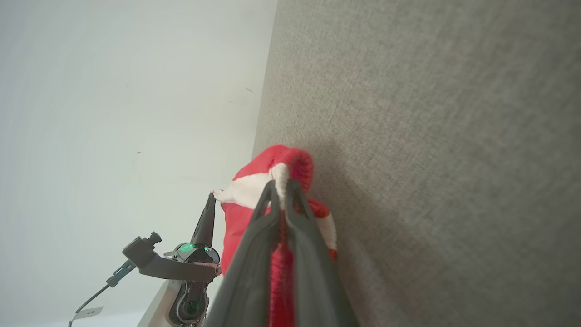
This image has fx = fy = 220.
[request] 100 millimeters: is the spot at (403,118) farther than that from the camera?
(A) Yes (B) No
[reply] B
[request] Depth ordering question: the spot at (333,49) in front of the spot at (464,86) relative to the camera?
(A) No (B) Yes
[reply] A
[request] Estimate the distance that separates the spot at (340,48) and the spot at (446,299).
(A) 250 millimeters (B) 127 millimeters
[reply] B
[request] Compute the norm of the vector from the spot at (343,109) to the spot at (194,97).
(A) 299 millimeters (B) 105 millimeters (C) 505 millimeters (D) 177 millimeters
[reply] C
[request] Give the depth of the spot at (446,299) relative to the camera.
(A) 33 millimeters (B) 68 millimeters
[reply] B
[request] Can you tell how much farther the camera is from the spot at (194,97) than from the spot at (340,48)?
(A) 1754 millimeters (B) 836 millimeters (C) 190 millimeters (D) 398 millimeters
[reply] D
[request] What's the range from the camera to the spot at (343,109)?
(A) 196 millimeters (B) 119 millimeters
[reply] B
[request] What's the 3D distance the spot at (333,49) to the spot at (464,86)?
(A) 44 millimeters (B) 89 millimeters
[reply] B
